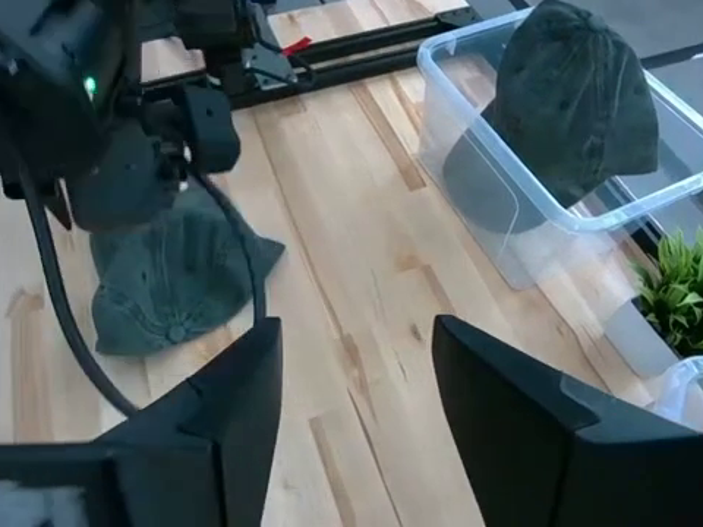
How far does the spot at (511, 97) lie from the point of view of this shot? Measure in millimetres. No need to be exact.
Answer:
about 434 millimetres
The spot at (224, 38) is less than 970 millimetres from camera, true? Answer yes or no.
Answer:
yes
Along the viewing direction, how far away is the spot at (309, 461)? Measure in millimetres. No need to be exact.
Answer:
about 417 millimetres
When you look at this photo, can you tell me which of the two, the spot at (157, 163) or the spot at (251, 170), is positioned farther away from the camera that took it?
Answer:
the spot at (251, 170)
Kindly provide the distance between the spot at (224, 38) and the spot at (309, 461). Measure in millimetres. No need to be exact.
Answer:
about 456 millimetres
